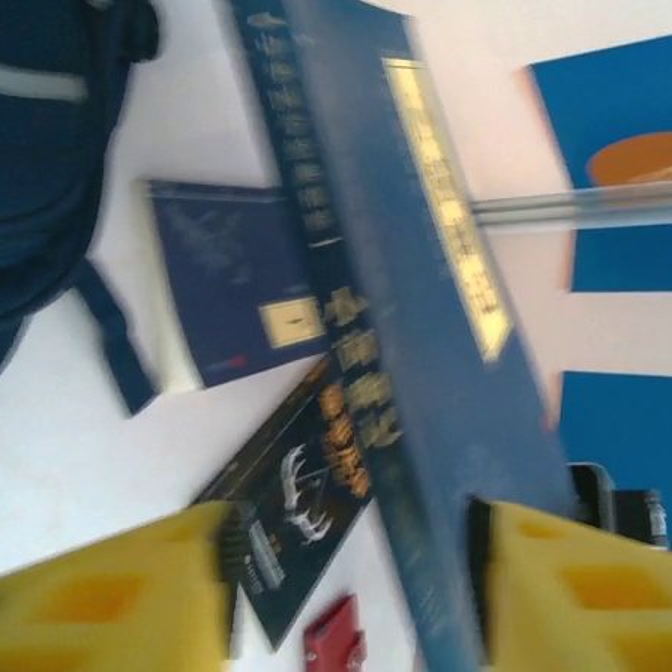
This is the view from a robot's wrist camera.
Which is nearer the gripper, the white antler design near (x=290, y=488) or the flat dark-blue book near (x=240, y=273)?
The flat dark-blue book.

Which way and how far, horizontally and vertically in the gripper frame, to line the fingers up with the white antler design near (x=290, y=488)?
4.6 cm left / 25.0 cm down.

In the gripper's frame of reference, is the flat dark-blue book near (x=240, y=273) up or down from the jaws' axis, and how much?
7.7 cm down.

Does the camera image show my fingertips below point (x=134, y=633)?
No.

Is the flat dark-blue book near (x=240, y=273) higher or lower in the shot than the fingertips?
Higher.

